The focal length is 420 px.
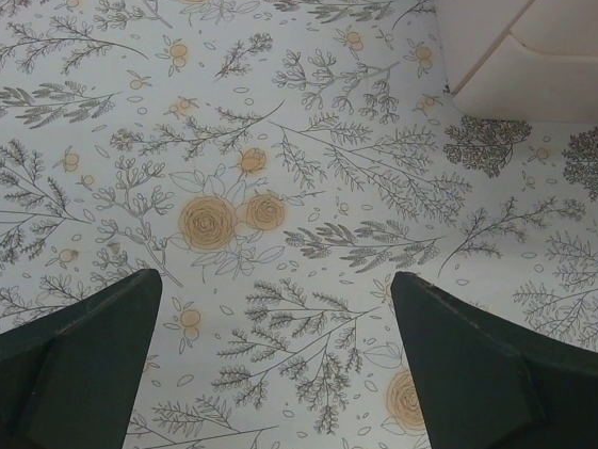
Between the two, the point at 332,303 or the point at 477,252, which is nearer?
the point at 332,303

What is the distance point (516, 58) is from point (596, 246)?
0.154 metres

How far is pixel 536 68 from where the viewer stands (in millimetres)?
272

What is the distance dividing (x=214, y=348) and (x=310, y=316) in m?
0.066

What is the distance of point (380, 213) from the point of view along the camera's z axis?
304 mm

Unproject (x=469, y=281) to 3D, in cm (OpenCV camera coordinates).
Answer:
(12.0, 4.0, 29.9)

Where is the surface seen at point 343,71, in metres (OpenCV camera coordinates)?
(0.035, -0.119, 0.330)

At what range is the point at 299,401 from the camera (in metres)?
0.266

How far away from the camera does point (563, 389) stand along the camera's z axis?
0.063 m

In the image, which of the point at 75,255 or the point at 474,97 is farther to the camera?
the point at 474,97

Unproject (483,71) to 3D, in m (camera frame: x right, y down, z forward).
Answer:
(0.126, -0.104, 0.291)

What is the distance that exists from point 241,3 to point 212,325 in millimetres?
253

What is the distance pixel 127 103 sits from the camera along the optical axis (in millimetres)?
304

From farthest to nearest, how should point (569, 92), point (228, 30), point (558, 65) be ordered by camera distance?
point (228, 30) > point (569, 92) > point (558, 65)

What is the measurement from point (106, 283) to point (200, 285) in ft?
0.206

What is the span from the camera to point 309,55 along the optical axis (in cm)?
33.0

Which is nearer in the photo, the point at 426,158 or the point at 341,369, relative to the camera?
the point at 341,369

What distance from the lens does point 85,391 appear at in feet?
0.302

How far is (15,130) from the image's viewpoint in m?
0.290

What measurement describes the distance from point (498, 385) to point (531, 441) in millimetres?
11

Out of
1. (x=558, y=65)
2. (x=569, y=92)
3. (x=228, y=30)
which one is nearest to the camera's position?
(x=558, y=65)

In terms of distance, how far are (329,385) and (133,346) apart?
17.8cm

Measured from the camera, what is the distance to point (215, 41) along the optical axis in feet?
1.066
